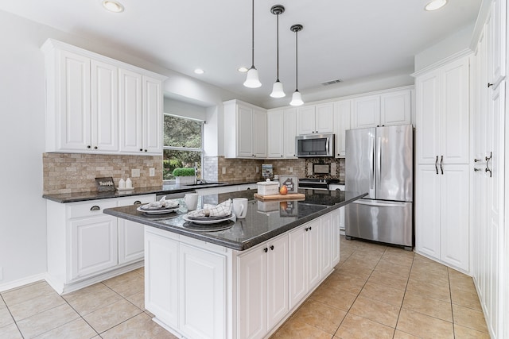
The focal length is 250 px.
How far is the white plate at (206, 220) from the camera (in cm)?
134.6
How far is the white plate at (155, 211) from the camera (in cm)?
162.1
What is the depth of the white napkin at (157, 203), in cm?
169.5
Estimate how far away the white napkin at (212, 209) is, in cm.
144.0
